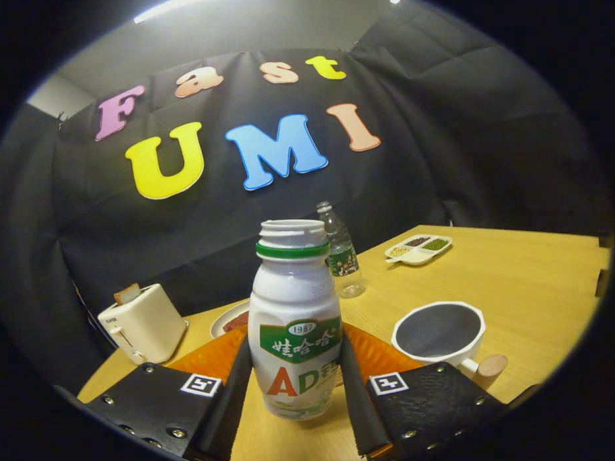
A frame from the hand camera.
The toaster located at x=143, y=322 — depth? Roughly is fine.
25 centimeters
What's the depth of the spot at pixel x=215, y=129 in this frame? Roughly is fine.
64 centimeters
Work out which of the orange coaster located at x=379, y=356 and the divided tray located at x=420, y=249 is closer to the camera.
the orange coaster
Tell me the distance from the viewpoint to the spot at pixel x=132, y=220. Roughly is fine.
55 centimeters
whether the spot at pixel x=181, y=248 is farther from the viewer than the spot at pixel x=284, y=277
yes
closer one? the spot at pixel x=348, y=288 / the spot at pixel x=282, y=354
the spot at pixel x=282, y=354
